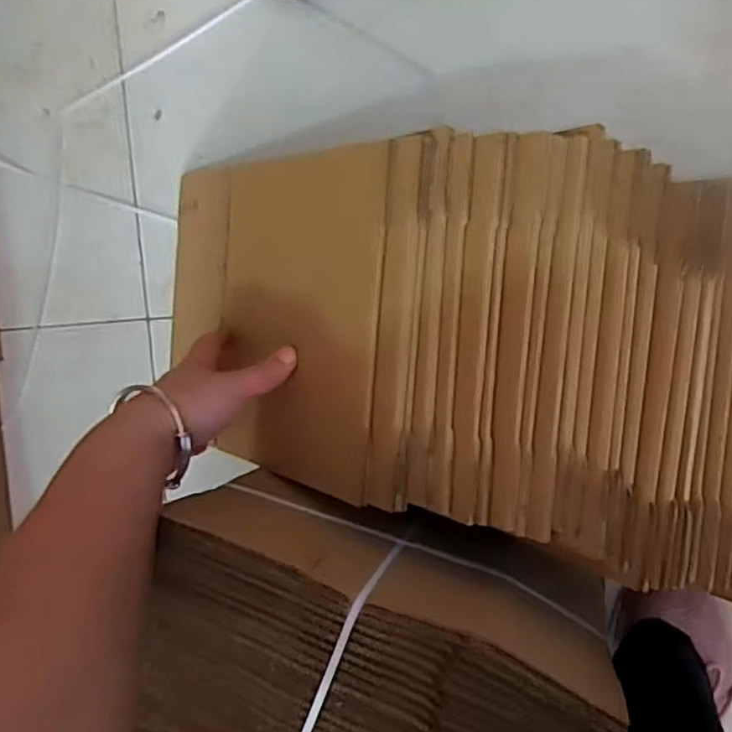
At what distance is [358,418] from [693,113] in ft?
1.235

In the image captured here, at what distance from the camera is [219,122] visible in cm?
64.3

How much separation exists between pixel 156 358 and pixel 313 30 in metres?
0.335

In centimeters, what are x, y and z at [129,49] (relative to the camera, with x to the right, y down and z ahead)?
(-20.8, -29.1, 66.4)

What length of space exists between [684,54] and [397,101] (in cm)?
24.7

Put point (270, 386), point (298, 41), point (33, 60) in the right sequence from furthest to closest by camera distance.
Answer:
point (33, 60), point (298, 41), point (270, 386)

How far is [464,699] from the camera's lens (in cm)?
34.7

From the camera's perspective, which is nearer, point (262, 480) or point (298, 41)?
point (262, 480)

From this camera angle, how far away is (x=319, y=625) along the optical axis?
371mm

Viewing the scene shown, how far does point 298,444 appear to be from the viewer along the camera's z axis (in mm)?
497

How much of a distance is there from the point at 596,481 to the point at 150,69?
0.552 meters

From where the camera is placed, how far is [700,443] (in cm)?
34.9

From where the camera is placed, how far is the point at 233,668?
0.390 m

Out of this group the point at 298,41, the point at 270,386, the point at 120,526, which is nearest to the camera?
the point at 120,526

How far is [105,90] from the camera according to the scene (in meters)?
0.669

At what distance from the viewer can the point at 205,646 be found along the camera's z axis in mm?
396

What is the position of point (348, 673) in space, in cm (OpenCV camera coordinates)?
(-0.6, 17.6, 36.6)

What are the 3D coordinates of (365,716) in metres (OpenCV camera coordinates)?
(0.003, 0.201, 0.365)

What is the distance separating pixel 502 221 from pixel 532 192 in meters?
0.025

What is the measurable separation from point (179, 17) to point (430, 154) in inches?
14.67

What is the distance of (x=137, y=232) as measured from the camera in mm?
668

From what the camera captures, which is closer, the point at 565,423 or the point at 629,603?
the point at 565,423

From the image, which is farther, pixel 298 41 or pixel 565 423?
pixel 298 41
